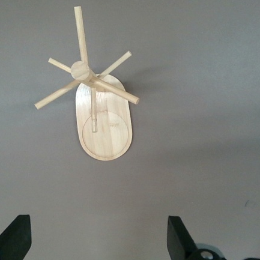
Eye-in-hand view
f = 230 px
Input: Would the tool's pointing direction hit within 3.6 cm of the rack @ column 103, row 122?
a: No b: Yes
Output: a
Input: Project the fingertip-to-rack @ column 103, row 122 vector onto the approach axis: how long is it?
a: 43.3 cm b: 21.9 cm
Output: a
